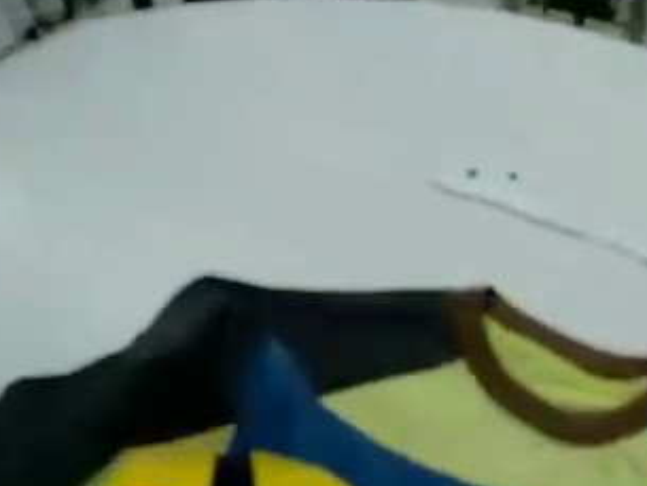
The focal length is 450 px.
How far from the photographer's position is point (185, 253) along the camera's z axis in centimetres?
30.7

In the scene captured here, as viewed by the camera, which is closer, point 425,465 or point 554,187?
point 425,465

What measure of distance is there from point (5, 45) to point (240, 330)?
5709mm

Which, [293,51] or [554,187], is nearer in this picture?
[554,187]

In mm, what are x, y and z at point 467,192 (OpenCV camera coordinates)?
(113, -38, 331)

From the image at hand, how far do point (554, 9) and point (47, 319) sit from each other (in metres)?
3.167

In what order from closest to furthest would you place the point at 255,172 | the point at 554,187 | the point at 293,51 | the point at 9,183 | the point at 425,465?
the point at 425,465 < the point at 554,187 < the point at 255,172 < the point at 9,183 < the point at 293,51

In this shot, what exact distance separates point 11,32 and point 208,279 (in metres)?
5.705

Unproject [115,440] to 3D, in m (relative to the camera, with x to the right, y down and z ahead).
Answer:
(-0.096, 0.097, 0.184)

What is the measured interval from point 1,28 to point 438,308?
228.93 inches

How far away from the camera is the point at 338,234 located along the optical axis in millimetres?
309

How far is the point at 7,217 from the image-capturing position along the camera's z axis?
375 mm

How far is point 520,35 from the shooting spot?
2.084 ft

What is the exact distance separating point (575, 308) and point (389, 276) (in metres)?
0.122

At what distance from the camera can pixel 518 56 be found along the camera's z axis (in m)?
0.559

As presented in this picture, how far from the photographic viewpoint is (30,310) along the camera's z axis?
0.272 meters

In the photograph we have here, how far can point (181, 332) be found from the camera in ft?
0.725

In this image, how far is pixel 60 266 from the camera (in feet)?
1.011

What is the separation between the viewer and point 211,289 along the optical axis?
24.9 centimetres

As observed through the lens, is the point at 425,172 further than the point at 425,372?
Yes

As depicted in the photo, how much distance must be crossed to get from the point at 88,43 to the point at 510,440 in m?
1.275

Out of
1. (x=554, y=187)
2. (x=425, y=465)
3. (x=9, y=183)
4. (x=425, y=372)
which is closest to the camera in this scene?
(x=425, y=465)

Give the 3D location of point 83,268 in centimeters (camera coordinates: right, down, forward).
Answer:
(-18.1, 2.0, 30.4)
